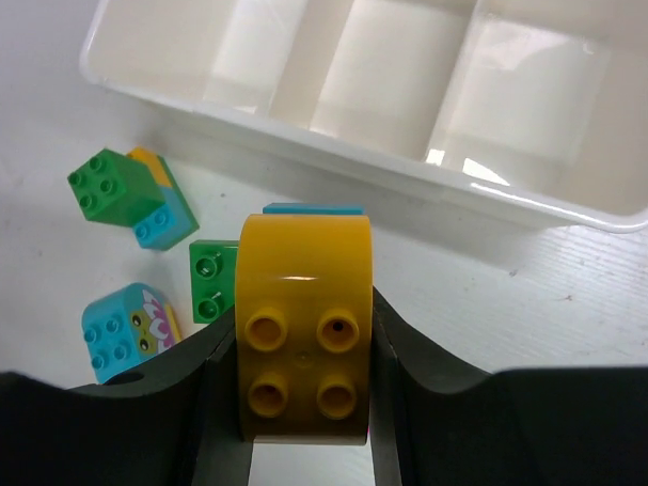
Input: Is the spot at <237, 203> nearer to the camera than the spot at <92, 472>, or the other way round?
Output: Pretty sure it's the spot at <92, 472>.
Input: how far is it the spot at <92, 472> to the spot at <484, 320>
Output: I get 0.240 m.
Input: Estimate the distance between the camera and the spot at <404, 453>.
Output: The camera is 0.063 m from the spot at <404, 453>.
